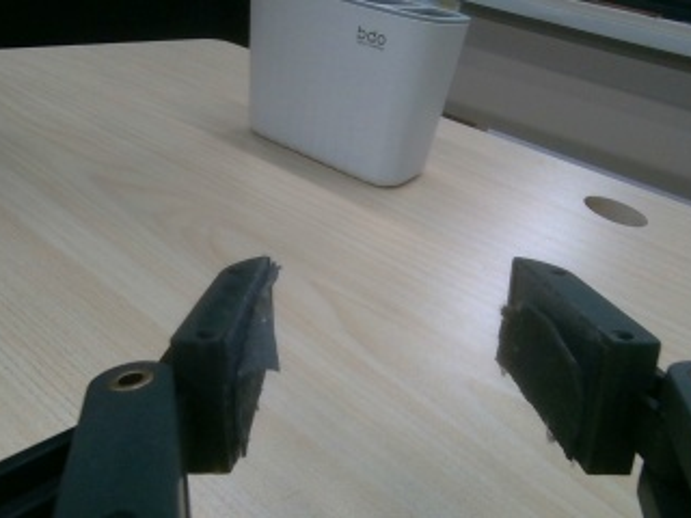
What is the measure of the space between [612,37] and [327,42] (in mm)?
1339

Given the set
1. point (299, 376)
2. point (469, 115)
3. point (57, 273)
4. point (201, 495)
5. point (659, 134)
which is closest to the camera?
point (201, 495)

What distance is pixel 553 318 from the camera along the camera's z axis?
0.084m

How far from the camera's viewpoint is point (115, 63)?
452 mm

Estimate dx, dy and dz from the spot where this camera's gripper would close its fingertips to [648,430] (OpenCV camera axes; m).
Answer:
(0.036, 0.019, -0.044)

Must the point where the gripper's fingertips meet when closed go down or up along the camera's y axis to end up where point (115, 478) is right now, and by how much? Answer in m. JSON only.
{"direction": "down", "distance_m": 0.017}

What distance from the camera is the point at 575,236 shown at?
0.325 metres

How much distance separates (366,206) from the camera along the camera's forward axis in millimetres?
307

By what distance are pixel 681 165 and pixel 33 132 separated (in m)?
1.595

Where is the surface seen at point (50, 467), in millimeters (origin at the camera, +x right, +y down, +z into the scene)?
(-39, 28, 62)

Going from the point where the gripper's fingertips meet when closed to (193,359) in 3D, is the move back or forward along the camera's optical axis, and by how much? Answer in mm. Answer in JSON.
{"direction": "back", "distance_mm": 44}

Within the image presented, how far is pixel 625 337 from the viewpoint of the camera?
71mm

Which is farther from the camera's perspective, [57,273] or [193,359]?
[57,273]

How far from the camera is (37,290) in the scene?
197 mm

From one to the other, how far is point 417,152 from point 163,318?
0.212 meters

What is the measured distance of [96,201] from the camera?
25.8cm

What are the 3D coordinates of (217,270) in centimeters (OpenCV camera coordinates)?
(-6.2, 0.6, 22.8)

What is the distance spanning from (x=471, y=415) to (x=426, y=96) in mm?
205

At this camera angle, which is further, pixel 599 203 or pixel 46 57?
pixel 46 57

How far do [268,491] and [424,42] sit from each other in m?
0.248

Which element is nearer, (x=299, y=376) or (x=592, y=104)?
(x=299, y=376)

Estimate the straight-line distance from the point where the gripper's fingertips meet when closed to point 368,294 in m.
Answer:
0.122

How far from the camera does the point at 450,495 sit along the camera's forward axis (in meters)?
0.155

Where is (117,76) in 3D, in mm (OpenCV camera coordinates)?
(-206, -166, 424)

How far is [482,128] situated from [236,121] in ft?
4.879

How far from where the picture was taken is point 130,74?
0.433m

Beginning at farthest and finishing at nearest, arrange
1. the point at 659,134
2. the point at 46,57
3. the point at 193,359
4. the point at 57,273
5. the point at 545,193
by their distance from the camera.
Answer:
the point at 659,134
the point at 46,57
the point at 545,193
the point at 57,273
the point at 193,359
